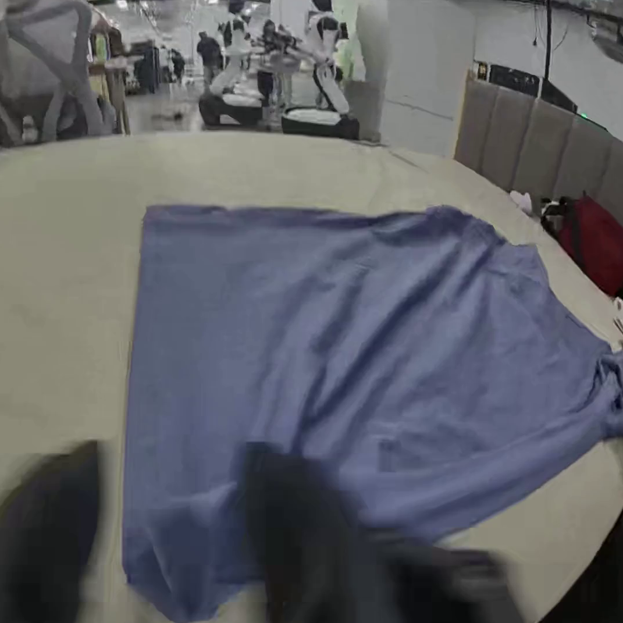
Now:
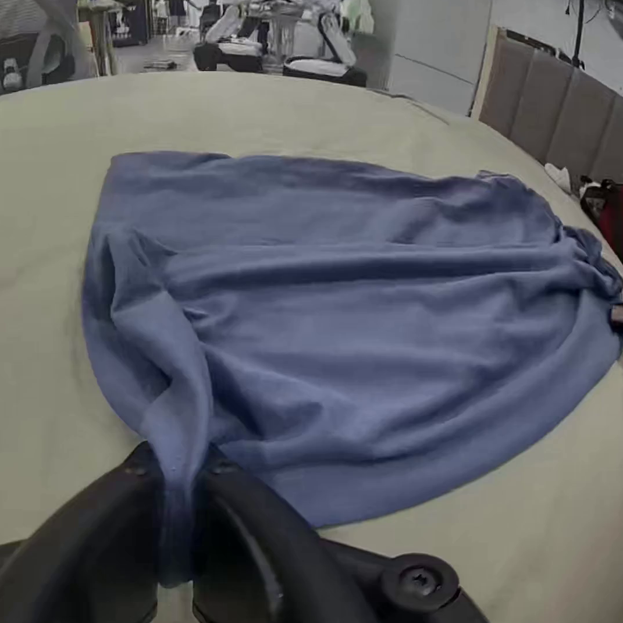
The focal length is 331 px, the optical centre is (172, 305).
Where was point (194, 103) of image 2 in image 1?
[201, 163]
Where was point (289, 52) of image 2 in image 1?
[287, 102]
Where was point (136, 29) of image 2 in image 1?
[144, 77]
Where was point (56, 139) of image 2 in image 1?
[98, 190]
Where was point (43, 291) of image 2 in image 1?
[112, 287]
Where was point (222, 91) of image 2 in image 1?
[223, 152]
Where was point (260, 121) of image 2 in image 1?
[250, 179]
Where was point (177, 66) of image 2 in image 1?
[183, 116]
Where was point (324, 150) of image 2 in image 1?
[296, 201]
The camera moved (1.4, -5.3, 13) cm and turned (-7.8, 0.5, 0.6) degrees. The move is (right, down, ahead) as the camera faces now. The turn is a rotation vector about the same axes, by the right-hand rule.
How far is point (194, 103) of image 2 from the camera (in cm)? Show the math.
Match in image 1: (201, 163)
Lens distortion: too large to triangulate
Depth by eye ~ 46.7 cm
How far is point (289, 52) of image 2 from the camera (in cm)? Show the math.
Match in image 1: (287, 102)
Lens distortion: too large to triangulate
Depth by eye ~ 270.9 cm
